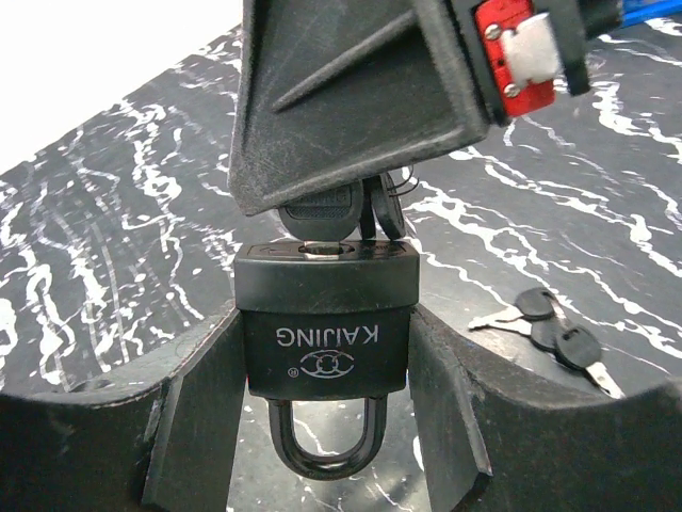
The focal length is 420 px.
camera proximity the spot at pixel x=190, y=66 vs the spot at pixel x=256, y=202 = spot at pixel x=256, y=202
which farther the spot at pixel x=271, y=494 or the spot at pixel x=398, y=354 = spot at pixel x=271, y=494
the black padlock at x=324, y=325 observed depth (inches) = 4.9
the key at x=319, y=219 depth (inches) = 5.0
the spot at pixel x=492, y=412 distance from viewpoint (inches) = 2.6
